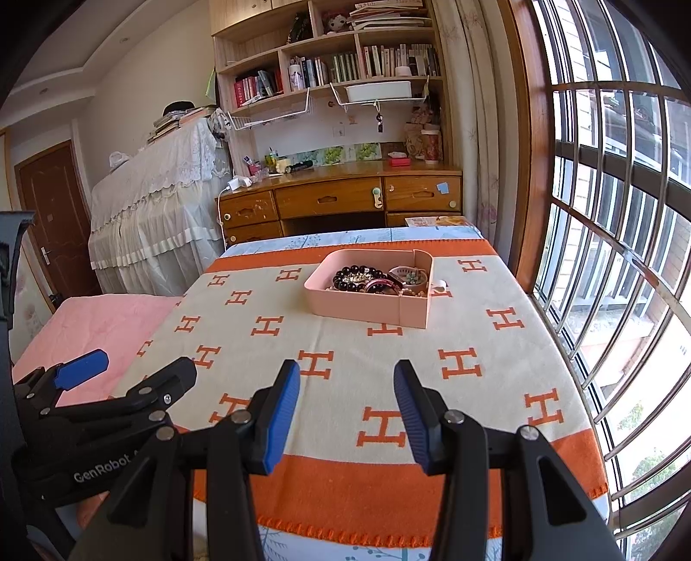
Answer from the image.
Seen from the camera, of the surface at column 362, row 439 and the surface at column 404, row 327 the further one is the surface at column 404, row 327.
distance from the surface at column 362, row 439 to the surface at column 149, row 408 is roughly 19.3 cm
Between the surface at column 158, row 156 and the surface at column 359, row 130, the distance is 126.3 cm.
